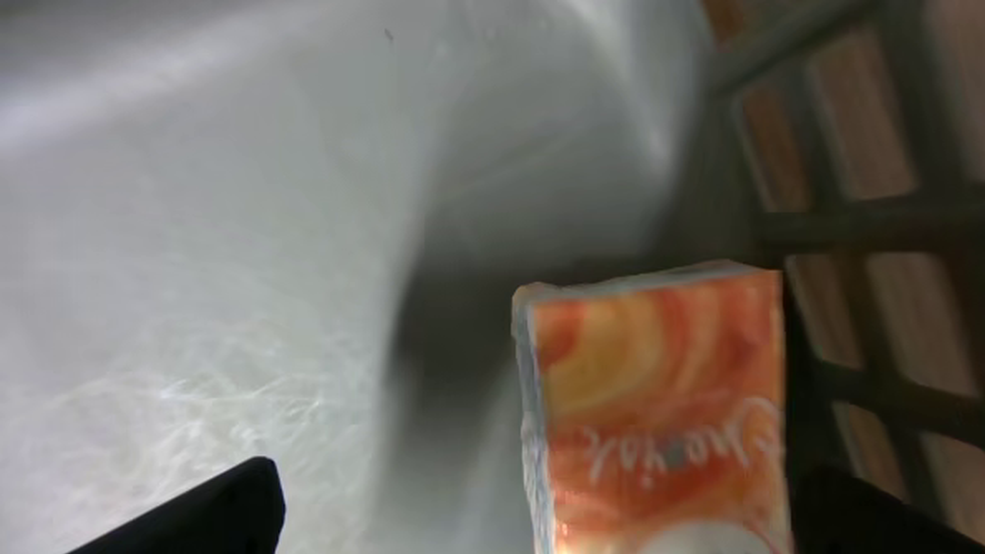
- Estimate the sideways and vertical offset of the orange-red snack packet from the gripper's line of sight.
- right 2.3 cm, up 1.8 cm
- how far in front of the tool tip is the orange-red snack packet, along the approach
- 1.8 cm
